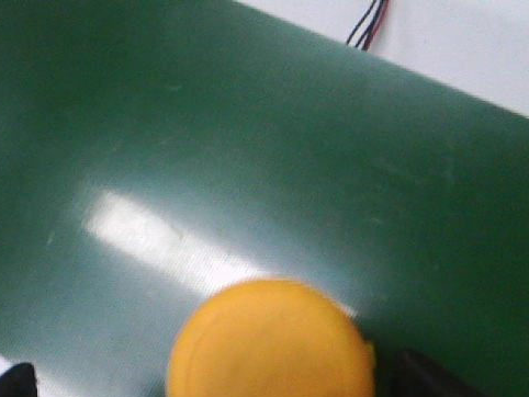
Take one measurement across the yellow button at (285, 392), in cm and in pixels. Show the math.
Real size ≈ 4.5 cm
Endpoints: (167, 392), (373, 392)
Size in pixels = 373 - 167 = 206 px
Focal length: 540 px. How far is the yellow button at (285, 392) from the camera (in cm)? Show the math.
Distance from the camera = focal length * real size / size in pixels = 540 * 4.5 / 206 = 11.8 cm
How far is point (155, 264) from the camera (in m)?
0.18
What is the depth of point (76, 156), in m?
0.19
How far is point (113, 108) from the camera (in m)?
0.19
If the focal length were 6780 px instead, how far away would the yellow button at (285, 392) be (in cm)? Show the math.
Distance from the camera = focal length * real size / size in pixels = 6780 * 4.5 / 206 = 148.1 cm
